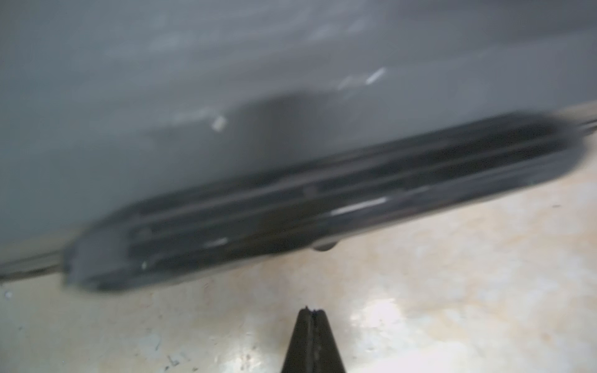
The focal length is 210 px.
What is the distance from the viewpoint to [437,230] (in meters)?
0.132

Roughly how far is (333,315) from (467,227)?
0.099 m

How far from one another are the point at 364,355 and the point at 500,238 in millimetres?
110

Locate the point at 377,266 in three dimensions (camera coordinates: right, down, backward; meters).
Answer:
(0.046, 0.043, -0.127)

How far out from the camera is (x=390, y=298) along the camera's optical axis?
12.6 cm

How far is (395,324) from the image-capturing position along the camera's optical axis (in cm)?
12.4

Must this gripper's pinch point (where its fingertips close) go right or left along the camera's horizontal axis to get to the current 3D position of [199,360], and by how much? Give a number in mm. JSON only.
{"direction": "left", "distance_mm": 58}

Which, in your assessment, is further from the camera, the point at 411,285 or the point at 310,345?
the point at 411,285

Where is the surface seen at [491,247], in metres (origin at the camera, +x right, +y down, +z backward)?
(0.121, 0.034, -0.133)

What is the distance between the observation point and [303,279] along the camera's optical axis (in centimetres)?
12.4

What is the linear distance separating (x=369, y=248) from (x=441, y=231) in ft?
0.156

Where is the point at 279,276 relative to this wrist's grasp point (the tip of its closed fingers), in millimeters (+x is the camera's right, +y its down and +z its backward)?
(-13, -3, -29)

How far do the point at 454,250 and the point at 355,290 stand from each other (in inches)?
2.65

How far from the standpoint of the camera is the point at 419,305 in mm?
126

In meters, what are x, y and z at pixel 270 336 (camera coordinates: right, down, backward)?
(-0.018, 0.078, -0.120)

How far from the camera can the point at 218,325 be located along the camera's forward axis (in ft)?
0.391

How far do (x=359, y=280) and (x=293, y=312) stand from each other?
0.043 meters

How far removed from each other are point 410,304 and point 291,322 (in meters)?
0.072

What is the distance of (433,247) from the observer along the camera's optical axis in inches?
5.14

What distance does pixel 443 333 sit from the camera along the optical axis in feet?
0.410

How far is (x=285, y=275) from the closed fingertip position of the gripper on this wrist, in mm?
31

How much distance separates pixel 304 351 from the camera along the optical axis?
0.067 m

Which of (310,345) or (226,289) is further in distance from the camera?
(226,289)

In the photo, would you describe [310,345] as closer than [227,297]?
Yes

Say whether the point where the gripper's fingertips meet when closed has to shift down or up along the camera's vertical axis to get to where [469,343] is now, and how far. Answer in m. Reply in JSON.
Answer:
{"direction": "down", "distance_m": 0.035}
